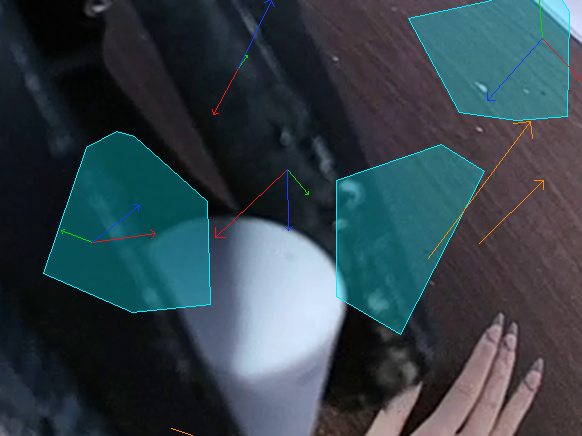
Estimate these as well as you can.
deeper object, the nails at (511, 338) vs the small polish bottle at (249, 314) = The nails.
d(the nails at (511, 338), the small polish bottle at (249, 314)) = 382 millimetres.
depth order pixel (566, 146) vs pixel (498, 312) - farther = Pixel (566, 146).
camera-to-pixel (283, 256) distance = 46 millimetres.
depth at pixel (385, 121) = 514 millimetres.
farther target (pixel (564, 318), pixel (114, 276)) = Pixel (564, 318).
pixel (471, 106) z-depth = 541 millimetres.
